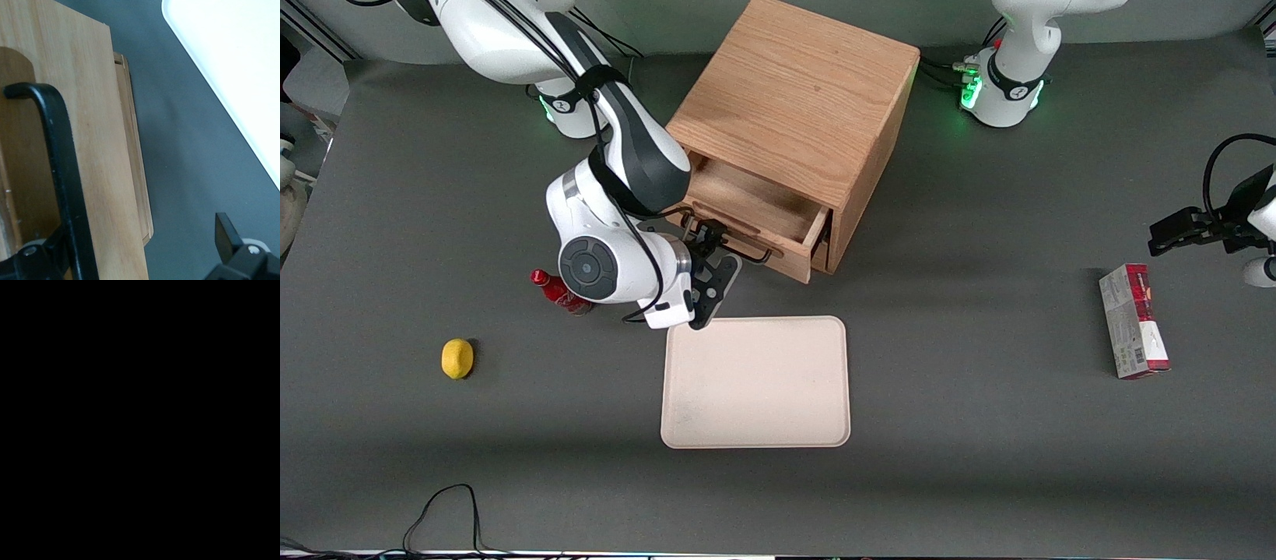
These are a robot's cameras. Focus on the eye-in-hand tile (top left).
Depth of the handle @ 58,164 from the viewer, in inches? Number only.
4
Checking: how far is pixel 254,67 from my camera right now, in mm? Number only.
302
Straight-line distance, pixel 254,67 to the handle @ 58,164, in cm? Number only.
30
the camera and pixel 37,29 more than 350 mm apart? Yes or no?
no
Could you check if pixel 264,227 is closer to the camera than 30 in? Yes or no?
yes
